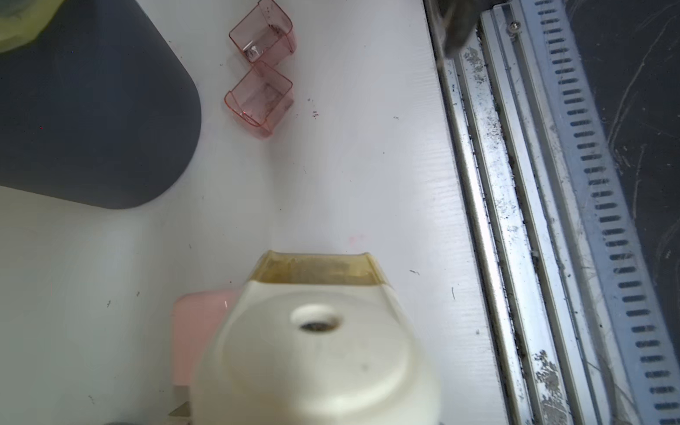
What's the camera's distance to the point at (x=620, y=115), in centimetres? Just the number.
30.3

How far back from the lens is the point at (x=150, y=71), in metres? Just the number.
0.240

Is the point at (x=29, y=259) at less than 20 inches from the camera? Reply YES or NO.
YES.

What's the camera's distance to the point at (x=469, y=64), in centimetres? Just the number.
32.8

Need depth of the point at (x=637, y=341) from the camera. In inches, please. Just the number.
10.3

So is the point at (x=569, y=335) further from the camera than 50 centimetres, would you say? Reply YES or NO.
NO.

